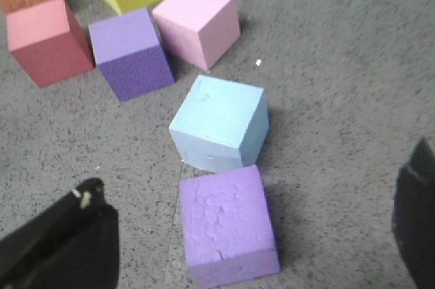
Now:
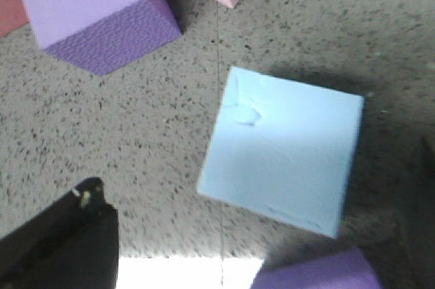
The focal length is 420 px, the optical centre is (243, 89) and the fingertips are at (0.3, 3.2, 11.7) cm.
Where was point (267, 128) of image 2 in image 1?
[212, 101]
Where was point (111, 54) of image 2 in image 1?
[131, 83]
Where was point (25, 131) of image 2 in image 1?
[63, 129]
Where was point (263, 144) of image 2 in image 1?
[208, 108]
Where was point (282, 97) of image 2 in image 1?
[222, 88]
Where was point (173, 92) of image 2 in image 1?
[163, 111]
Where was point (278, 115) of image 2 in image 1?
[218, 96]
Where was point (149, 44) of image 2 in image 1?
[154, 82]
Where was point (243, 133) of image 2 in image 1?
[199, 103]
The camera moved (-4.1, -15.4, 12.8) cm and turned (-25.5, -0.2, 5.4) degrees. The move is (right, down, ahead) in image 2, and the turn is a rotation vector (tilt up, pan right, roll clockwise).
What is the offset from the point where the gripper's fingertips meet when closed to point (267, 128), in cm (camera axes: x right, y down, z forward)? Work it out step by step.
Match in image 1: (212, 101)
Lens distortion: small
With the camera's turn undone = (212, 101) rotated by (25.5, 0.2, -5.4) degrees = (203, -93)
Disparity in y = -93 - 128 = -221 px
Pixels from centre = -93 - 89 = -182 px
Depth = (focal length * move down - pixels from centre * move ahead) / disparity = (420 * (-15.4) - (-182) * 12.8) / (-221) = (-6468 - (-2329.6)) / (-221) = -4138.4 / (-221) = 18.7 cm
Right of the camera = (x - centre x) * depth / focal length = (267 - 243) * 18.7 / 420 = 1.1 cm
Down from the camera = (y - centre y) * depth / focal length = (128 - 89) * 18.7 / 420 = 1.7 cm
Offset = (right, down, depth) - fingertips = (1.1, 1.7, 18.7) - (0.3, 3.2, 11.7) = (0.8, -1.5, 7.0) cm
Between the fingers? no
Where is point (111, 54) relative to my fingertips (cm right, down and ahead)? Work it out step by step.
Match in image 1: (131, 83)
Lens distortion: small
With the camera's turn undone = (131, 83) rotated by (25.5, 0.2, -5.4) degrees = (111, -106)
Disparity in y = -106 - 54 = -160 px
Pixels from centre = -106 - 89 = -195 px
Depth = (focal length * move down - pixels from centre * move ahead) / disparity = (420 * (-15.4) - (-195) * 12.8) / (-160) = (-6468 - (-2496)) / (-160) = -3972 / (-160) = 24.8 cm
Right of the camera = (x - centre x) * depth / focal length = (111 - 243) * 24.8 / 420 = -7.8 cm
Down from the camera = (y - centre y) * depth / focal length = (54 - 89) * 24.8 / 420 = -2.1 cm
Offset = (right, down, depth) - fingertips = (-7.8, -2.1, 24.8) - (0.3, 3.2, 11.7) = (-8.1, -5.3, 13.1) cm
Between the fingers? no
